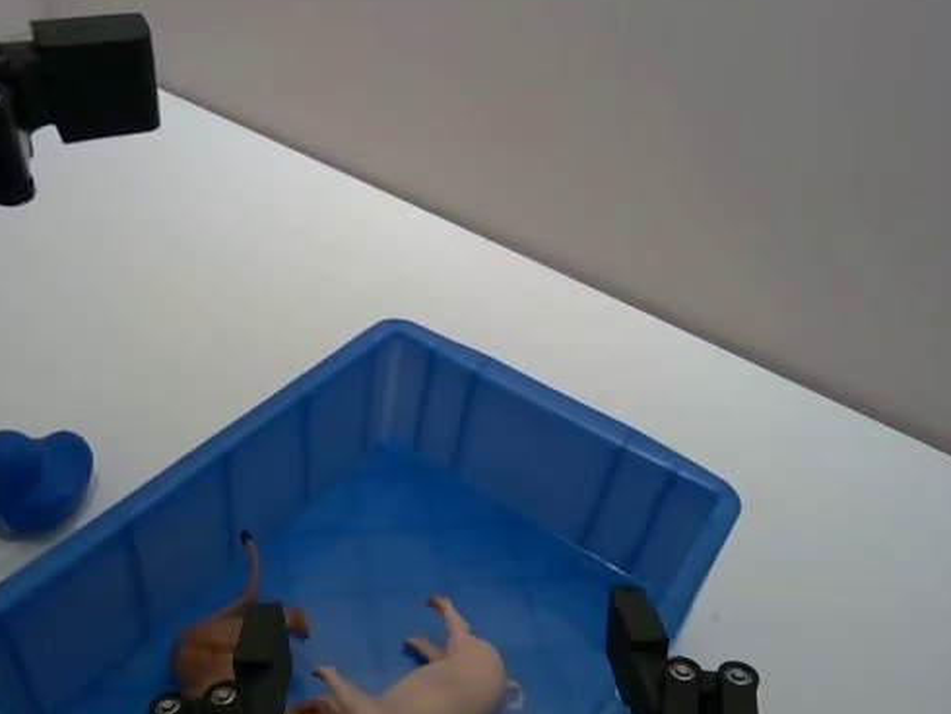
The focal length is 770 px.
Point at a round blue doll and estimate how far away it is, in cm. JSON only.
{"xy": [30, 482], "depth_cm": 31.5}
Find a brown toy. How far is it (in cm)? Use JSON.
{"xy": [208, 650], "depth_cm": 27.2}
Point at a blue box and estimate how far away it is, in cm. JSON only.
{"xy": [587, 468], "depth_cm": 33.7}
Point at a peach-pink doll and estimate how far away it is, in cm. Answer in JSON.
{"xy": [424, 697], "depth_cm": 26.9}
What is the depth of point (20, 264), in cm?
48.1
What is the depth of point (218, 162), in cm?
61.1
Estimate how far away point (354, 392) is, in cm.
35.4
